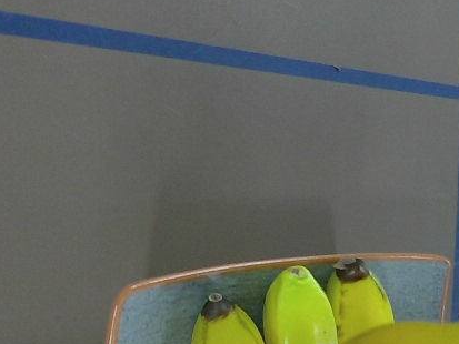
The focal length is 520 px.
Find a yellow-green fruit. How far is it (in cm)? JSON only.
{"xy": [298, 321], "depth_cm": 23.7}
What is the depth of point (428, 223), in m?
0.402
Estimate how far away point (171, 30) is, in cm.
27.4
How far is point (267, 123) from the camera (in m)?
0.312
